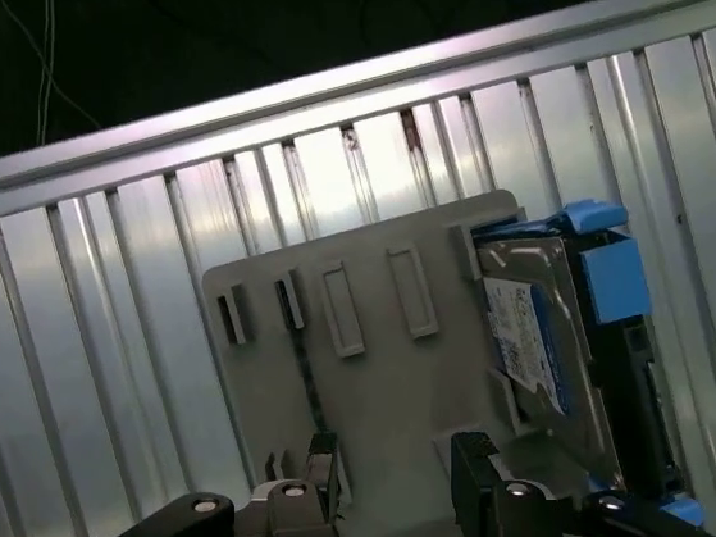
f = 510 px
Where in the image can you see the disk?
(534, 331)
